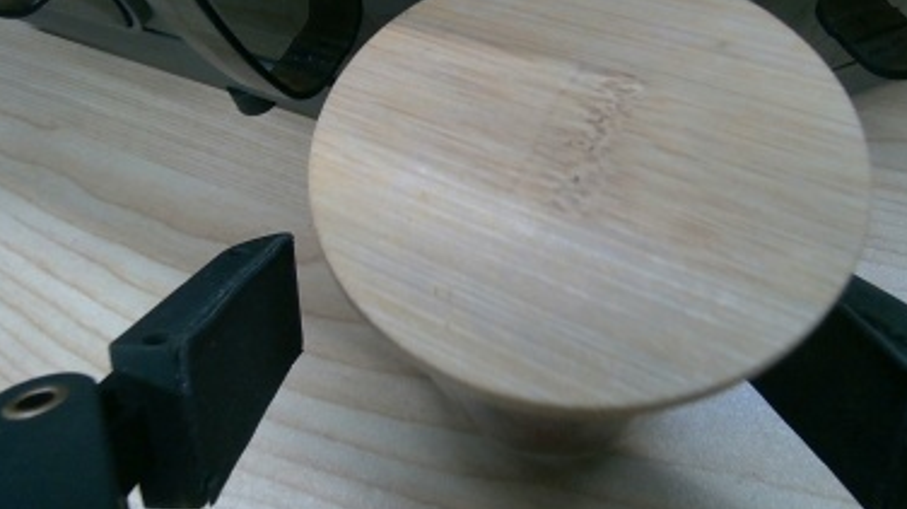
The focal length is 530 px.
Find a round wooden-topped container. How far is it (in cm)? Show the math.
Location: (592, 172)
Edge pixels: (348, 290), (836, 80)
Span in the image = √((836 − 348)² + (290 − 80)²) = 531 px
Real span ≈ 6.4 cm
Depth = focal length × real span / span in the image = 530 × 6.4 / 531 = 6.4 cm
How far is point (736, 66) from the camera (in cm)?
6.7
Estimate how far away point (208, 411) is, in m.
0.067
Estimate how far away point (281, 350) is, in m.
0.089
